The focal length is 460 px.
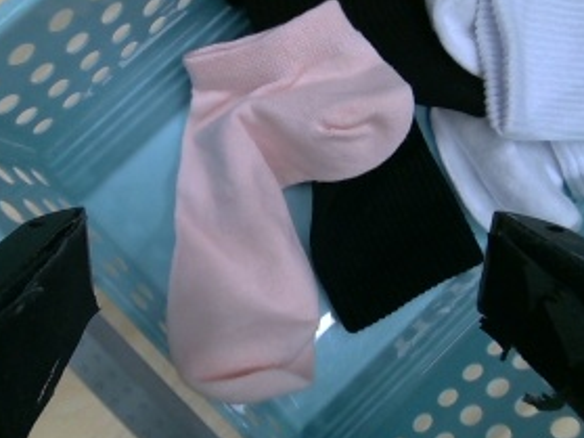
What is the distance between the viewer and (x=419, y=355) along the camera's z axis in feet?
0.722

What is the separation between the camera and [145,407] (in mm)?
118

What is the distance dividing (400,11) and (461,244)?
0.102 meters

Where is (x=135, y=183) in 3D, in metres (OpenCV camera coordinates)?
(-0.069, -0.016, 0.193)

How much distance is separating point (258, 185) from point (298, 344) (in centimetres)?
6.2

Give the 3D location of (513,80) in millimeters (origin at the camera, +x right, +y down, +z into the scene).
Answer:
(87, -55, 187)

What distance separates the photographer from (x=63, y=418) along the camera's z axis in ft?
0.626

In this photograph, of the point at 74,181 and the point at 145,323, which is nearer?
the point at 145,323

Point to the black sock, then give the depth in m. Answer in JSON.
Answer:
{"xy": [386, 239], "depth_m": 0.207}

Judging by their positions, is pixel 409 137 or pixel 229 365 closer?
pixel 229 365

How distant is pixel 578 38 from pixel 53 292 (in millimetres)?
219

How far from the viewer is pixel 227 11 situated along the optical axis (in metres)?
0.198

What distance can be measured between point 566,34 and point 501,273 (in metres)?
0.151

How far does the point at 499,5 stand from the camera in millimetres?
184

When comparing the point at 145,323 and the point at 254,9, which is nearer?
the point at 145,323

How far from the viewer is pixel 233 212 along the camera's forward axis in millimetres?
180

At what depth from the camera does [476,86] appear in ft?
0.626

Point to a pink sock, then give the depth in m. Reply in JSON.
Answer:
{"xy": [283, 342], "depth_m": 0.168}

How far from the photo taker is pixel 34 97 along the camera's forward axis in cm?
14.6
